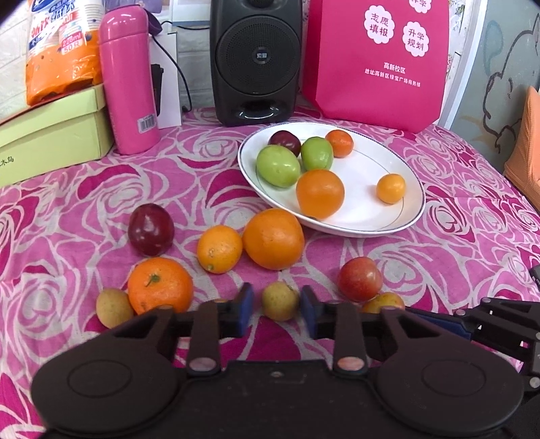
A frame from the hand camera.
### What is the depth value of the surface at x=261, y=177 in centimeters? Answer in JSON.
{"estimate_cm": 24.3}

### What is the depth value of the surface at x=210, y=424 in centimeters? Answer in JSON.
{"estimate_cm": 4.0}

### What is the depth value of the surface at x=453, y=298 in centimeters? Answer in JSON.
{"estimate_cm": 17.3}

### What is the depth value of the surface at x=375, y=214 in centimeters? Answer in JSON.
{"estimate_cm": 23.5}

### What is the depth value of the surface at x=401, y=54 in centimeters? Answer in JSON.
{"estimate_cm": 31.3}

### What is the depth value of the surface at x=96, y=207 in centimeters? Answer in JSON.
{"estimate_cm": 19.1}

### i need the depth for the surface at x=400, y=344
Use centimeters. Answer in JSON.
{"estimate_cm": 6.3}

